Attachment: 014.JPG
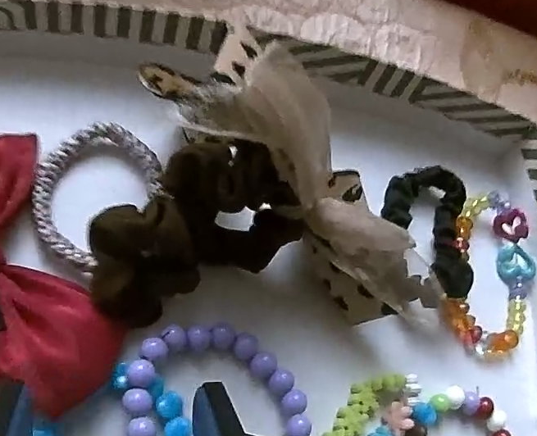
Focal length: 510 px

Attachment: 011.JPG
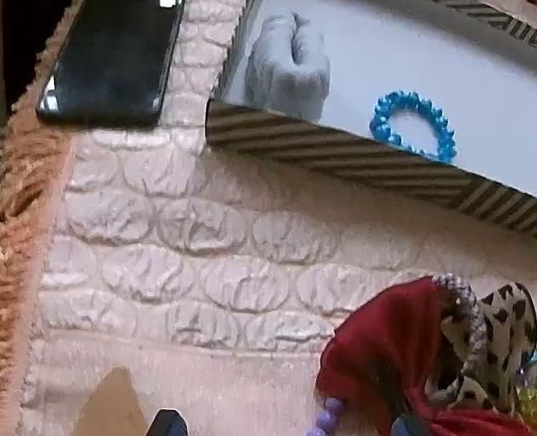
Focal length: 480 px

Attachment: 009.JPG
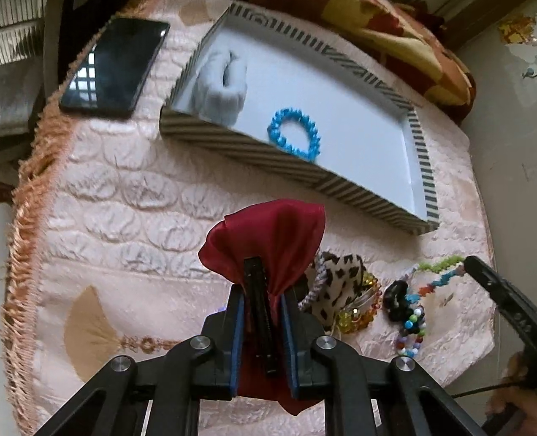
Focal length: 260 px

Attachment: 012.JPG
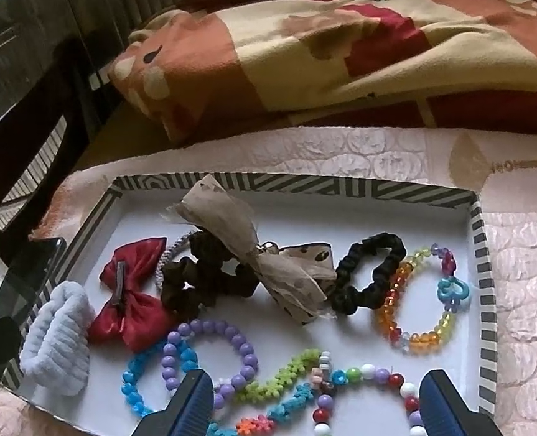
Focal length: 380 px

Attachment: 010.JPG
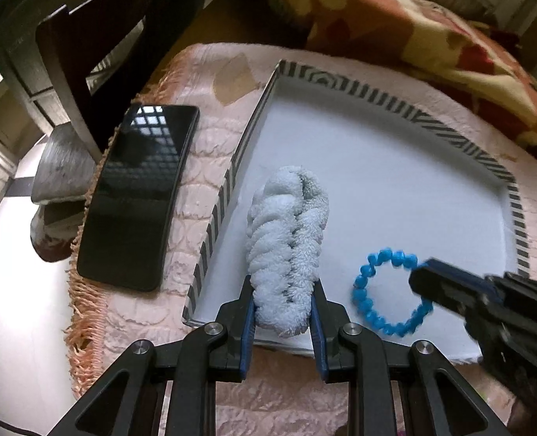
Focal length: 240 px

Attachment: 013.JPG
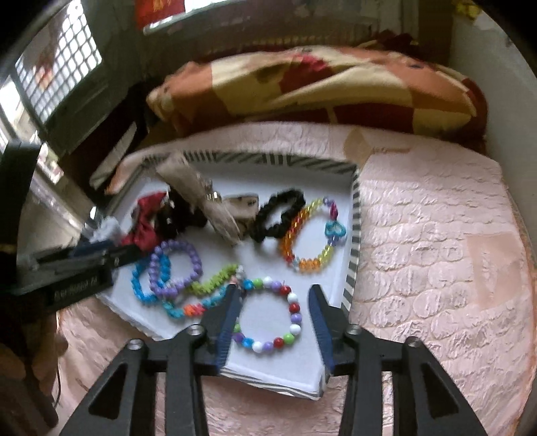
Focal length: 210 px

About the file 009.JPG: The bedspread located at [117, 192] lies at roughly 166 millimetres from the camera.
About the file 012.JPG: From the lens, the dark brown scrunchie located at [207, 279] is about 261 millimetres away.
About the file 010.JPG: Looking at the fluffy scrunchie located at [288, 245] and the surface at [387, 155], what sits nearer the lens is the fluffy scrunchie located at [288, 245].
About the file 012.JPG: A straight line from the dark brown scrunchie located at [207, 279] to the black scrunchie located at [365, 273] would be 111 millimetres long.
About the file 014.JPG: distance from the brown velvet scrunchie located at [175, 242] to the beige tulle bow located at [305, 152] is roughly 48 millimetres
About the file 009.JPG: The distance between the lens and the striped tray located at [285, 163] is 211 millimetres.
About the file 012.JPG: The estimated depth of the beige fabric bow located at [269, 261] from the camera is 241 millimetres.
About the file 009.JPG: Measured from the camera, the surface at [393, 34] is 353 millimetres away.
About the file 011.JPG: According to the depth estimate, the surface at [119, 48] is 285 millimetres from the camera.
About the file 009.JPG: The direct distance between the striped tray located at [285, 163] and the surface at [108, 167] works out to 140 millimetres.
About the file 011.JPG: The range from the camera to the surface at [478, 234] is 264 millimetres.
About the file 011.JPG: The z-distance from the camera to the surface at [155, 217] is 229 millimetres.
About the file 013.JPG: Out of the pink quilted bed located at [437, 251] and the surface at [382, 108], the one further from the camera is the surface at [382, 108].
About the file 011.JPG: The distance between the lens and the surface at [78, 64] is 272 millimetres.
